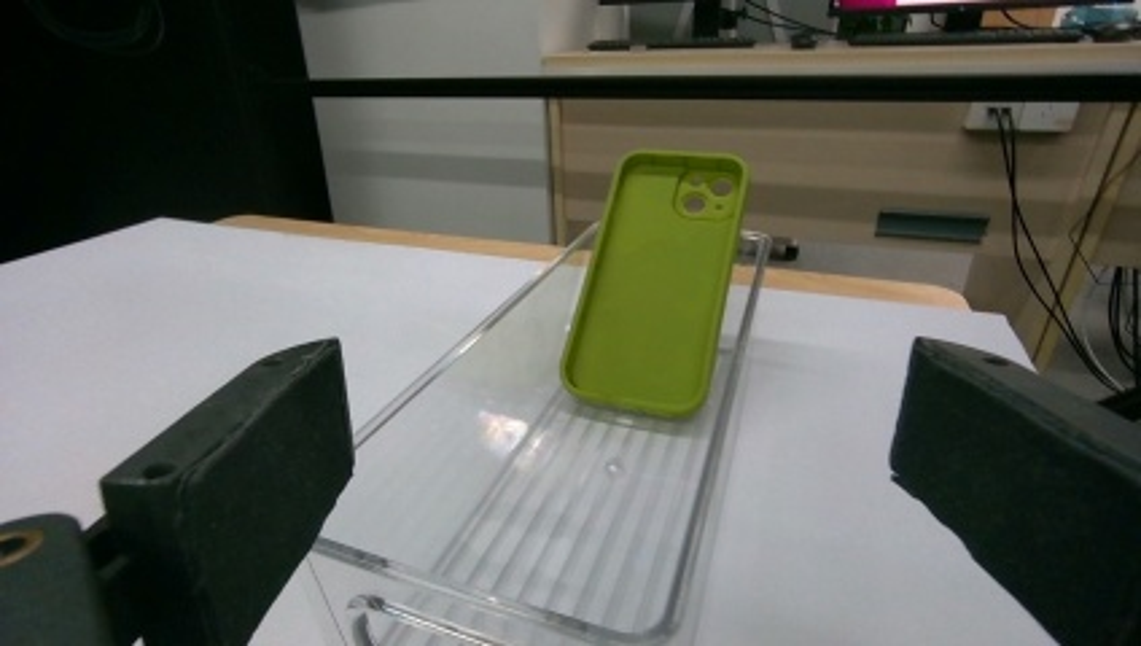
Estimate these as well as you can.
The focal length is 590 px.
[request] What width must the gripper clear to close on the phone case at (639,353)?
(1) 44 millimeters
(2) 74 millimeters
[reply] 2
